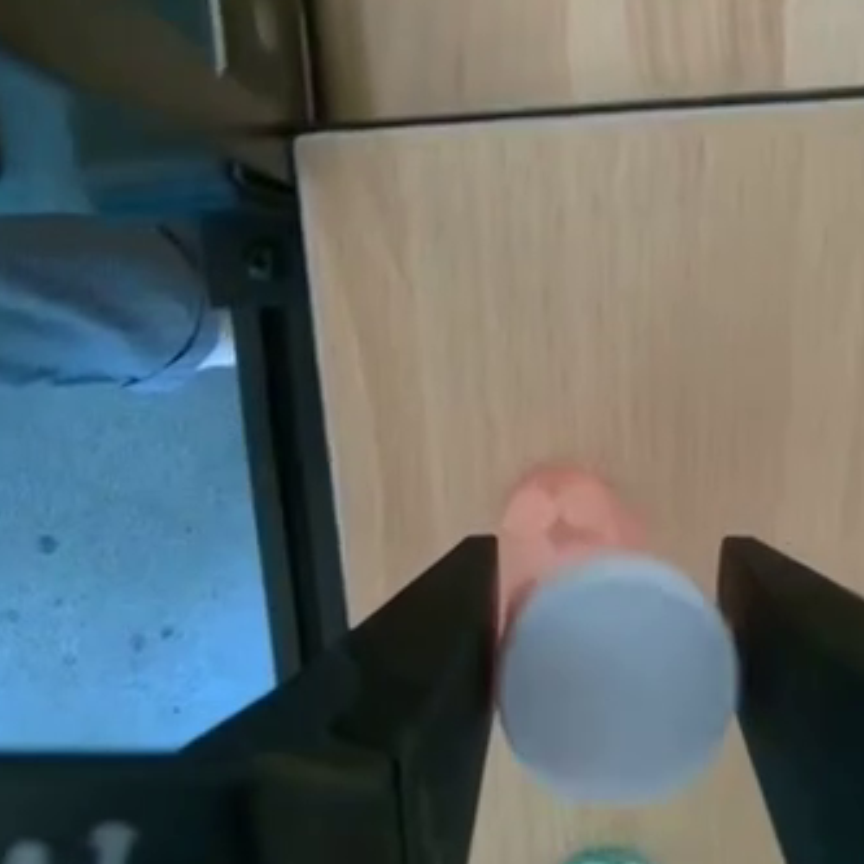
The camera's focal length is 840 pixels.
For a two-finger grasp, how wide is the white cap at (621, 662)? 0.025 metres, roughly.
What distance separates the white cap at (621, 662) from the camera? 0.087 metres or so.
